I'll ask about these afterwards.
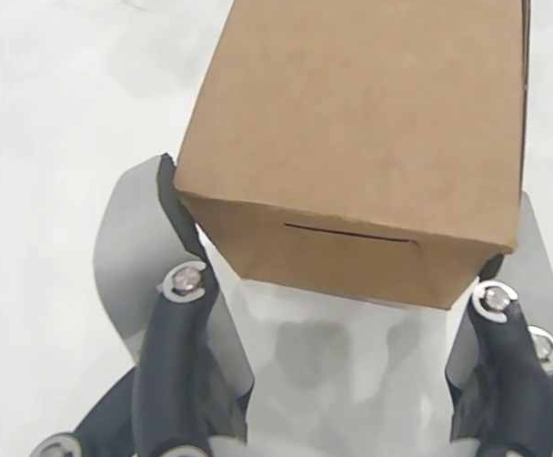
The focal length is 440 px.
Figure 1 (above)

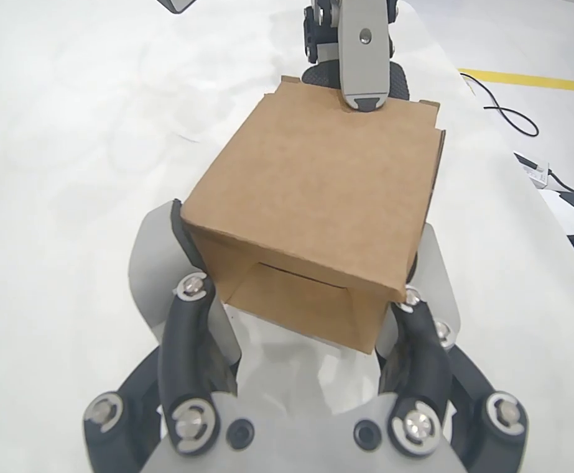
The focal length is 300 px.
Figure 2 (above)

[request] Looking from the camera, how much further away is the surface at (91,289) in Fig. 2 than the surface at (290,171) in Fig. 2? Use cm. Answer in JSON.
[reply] {"value_cm": 6.2}
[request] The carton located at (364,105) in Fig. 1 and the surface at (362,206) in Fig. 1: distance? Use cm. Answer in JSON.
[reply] {"value_cm": 2.7}
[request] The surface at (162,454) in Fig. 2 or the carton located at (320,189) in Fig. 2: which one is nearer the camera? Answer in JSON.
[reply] {"value": "surface at (162,454) in Fig. 2"}
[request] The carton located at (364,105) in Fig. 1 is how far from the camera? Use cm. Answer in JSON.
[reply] {"value_cm": 10.5}
